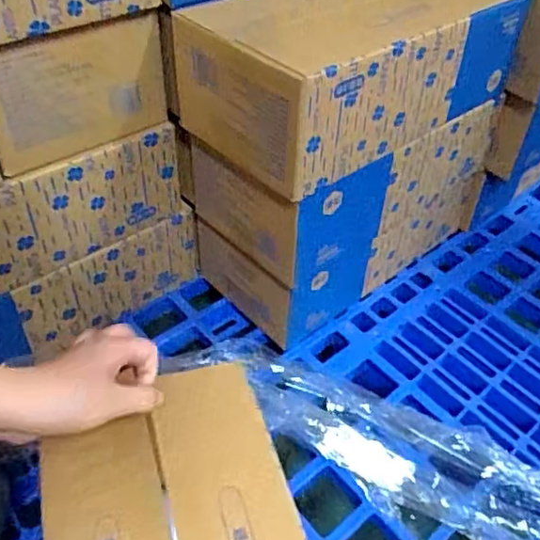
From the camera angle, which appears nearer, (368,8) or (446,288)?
(368,8)

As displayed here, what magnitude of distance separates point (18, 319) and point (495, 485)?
1.586 feet

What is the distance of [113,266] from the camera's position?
0.64m

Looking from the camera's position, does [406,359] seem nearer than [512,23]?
No

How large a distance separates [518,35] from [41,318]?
58.0 cm

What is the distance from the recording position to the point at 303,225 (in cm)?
53.6

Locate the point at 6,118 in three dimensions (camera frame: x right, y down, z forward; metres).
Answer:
(-0.210, -0.122, 0.469)

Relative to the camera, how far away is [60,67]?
0.47 meters

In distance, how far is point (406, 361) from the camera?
66.8 centimetres

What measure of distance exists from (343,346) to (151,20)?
0.41 m

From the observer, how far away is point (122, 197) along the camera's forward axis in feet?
1.94

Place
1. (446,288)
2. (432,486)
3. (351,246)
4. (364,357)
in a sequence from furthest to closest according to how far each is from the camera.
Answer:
(446,288) > (364,357) > (351,246) > (432,486)

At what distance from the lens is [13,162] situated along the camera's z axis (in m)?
0.49

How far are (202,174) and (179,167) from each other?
28 millimetres

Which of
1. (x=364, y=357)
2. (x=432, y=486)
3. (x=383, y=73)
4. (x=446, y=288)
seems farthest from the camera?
(x=446, y=288)

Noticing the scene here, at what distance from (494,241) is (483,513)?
39.9 cm

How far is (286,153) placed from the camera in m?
0.47

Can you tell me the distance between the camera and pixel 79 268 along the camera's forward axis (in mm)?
609

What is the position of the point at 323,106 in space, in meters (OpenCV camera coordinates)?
(0.041, -0.126, 0.438)

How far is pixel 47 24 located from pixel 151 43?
10.0cm

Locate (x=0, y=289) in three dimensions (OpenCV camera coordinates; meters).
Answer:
(-0.250, 0.017, 0.561)

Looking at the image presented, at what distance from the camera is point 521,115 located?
2.172 feet
